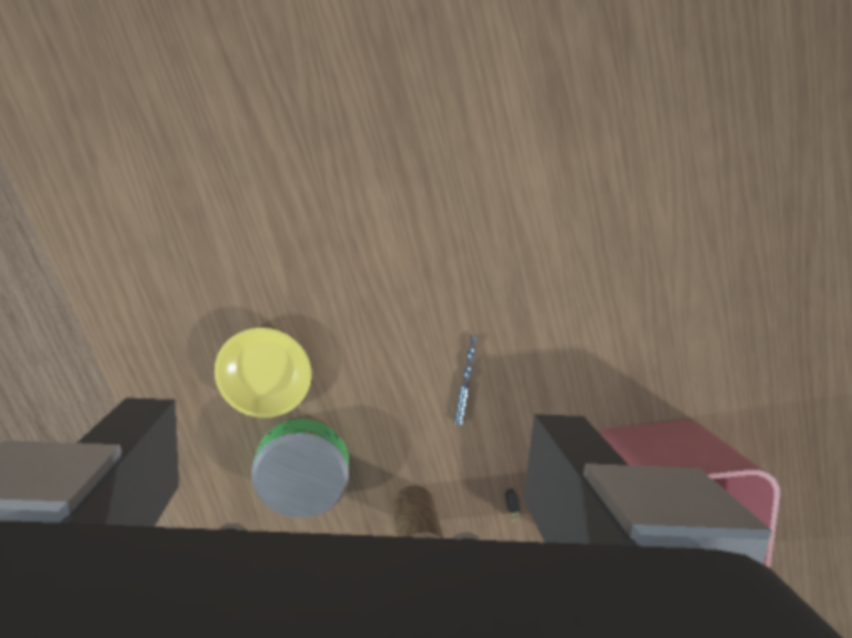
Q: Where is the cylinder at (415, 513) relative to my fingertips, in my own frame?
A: 4.9 cm to the right, 22.0 cm down, 28.4 cm forward
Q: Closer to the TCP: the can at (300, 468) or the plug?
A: the can
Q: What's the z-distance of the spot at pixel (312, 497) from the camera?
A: 45.7 cm
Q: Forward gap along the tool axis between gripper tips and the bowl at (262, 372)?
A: 31.4 cm
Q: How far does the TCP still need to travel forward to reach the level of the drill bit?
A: 31.9 cm
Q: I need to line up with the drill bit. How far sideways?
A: 9.4 cm to the right
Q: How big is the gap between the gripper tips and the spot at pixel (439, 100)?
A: 34.7 cm
